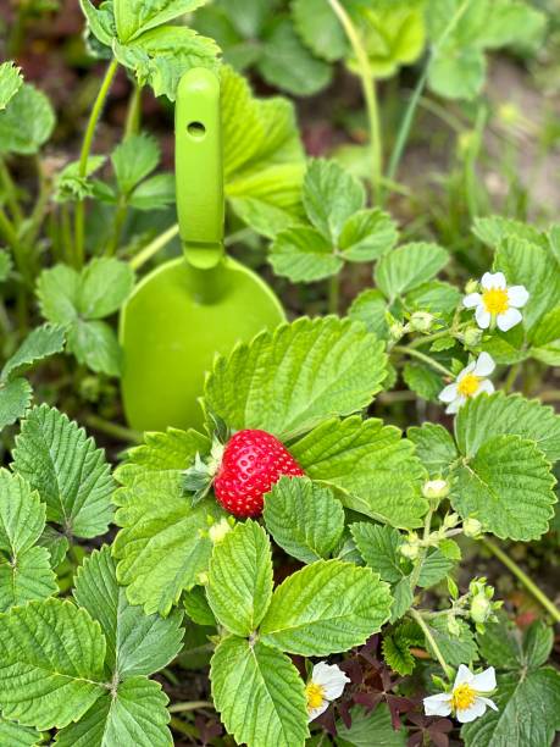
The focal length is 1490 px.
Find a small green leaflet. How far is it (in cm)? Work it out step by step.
Pixel: (297, 376)
Edges: (205, 400), (384, 354)
Size in pixels = sqrt((384 - 205)^2 + (400 - 354)^2) = 185 px
Real size ≈ 7.9 cm
Depth = focal length * real size / size in pixels = 1490 * 7.9 / 185 = 63.6 cm
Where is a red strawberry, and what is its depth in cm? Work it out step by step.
Pixel: (251, 471)
Edges: (225, 508), (275, 438)
Size in pixels = sqrt((275 - 225)^2 + (508 - 438)^2) = 86 px
Real size ≈ 3.4 cm
Depth = focal length * real size / size in pixels = 1490 * 3.4 / 86 = 58.9 cm
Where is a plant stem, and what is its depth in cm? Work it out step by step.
Pixel: (84, 156)
Edges: (77, 266), (114, 59)
Size in pixels = sqrt((114 - 77)^2 + (266 - 59)^2) = 210 px
Real size ≈ 8.8 cm
Depth = focal length * real size / size in pixels = 1490 * 8.8 / 210 = 62.4 cm
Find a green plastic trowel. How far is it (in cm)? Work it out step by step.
Pixel: (190, 281)
Edges: (171, 425), (215, 76)
Size in pixels = sqrt((215 - 171)^2 + (425 - 76)^2) = 352 px
Real size ≈ 16.5 cm
Depth = focal length * real size / size in pixels = 1490 * 16.5 / 352 = 69.8 cm
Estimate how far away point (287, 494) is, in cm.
58.0
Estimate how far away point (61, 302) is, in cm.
68.6
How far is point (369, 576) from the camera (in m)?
0.56
